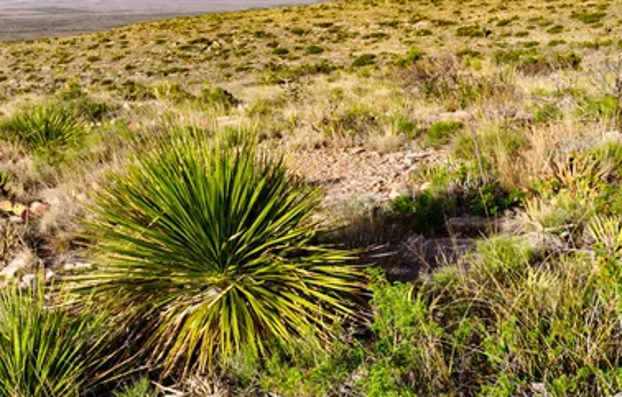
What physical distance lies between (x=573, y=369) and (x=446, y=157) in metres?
4.06

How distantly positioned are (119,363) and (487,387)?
6.45ft

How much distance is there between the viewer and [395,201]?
195 inches

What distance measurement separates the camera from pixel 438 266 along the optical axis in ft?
12.9

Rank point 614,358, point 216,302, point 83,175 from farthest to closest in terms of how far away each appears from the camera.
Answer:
point 83,175 → point 216,302 → point 614,358

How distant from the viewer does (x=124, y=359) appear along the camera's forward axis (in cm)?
332

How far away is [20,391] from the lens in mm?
2899

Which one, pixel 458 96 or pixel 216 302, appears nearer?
pixel 216 302

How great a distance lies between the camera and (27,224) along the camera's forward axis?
533 centimetres

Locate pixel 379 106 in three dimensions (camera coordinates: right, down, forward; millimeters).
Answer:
(1151, -1553, 9640)

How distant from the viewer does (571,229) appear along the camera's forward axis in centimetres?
409

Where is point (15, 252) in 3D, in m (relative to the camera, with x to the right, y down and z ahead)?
(-2.39, 0.43, 4.85)

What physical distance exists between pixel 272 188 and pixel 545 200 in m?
2.24

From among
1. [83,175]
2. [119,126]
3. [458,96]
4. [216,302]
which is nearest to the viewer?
[216,302]

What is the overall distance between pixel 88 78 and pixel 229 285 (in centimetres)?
1985

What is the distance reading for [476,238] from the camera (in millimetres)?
4507

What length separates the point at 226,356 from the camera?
3.02 meters

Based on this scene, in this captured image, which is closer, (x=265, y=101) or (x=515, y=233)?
(x=515, y=233)

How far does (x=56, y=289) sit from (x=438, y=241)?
2721 millimetres

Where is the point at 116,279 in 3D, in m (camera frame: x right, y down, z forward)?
(-1.10, 0.45, 3.36)

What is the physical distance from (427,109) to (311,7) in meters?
35.7

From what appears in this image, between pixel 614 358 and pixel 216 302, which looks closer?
pixel 614 358

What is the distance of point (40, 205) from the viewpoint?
5.66 metres
